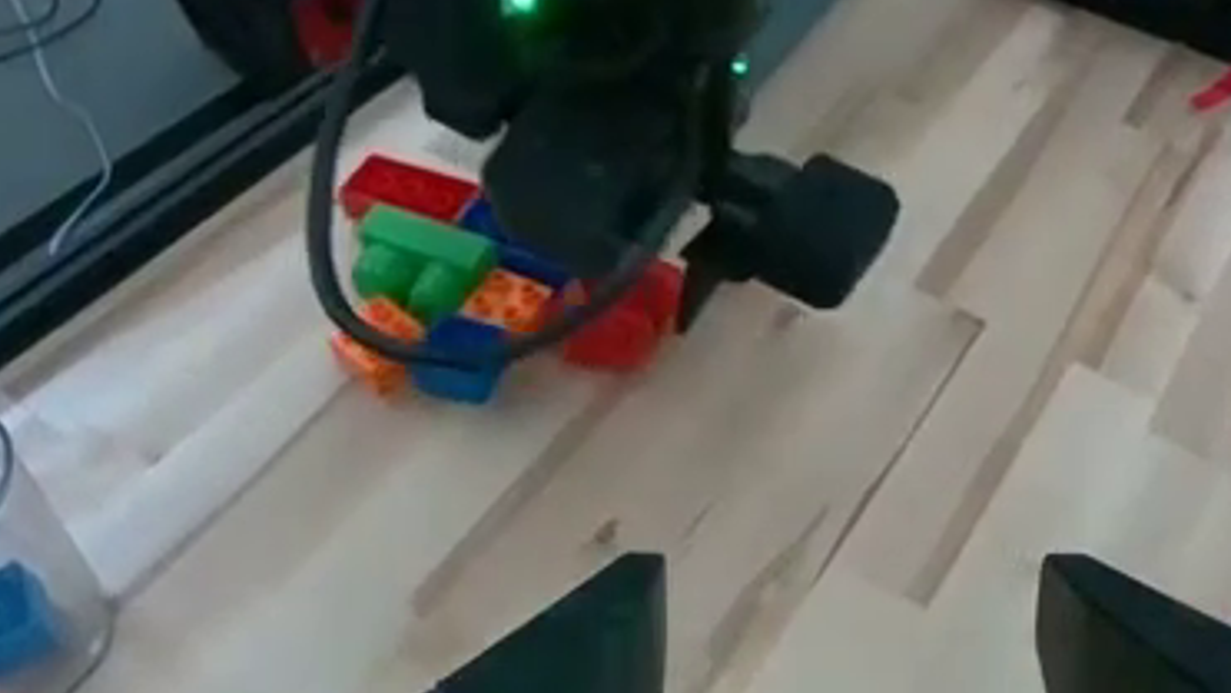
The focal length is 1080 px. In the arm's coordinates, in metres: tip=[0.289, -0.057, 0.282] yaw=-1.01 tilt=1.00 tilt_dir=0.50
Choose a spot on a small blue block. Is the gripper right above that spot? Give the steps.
Small blue block: pixel (1, 634)
Where the gripper would land: below the image
Gap right in the image ≈ -0.254 m
Gap up in the image ≈ 0.112 m
Image right, in the arm's axes = (cos(yaw), sin(yaw)) = (cos(-1.01), sin(-1.01)) = (0.532, -0.847)
Image up, in the arm's axes = (-sin(yaw), cos(yaw)) = (0.847, 0.532)
Move = gap right · image right + gap up · image up = -0.254 · (0.532, -0.847) + 0.112 · (0.847, 0.532) = (-0.040, 0.275) m
Target = tip + move = (0.289, -0.057) + (-0.040, 0.275) = (0.249, 0.218) m
Distance to move = √((-0.040)² + 0.275²) = 0.278 m
Lined up (within 0.02 m)? 0.278 ≥ 0.02, so no
